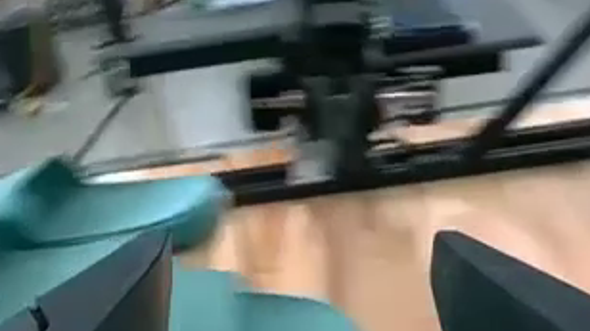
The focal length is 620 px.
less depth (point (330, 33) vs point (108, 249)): Point (108, 249).
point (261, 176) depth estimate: 78.7 cm.
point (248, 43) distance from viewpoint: 100.2 cm.
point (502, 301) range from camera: 8.4 cm.
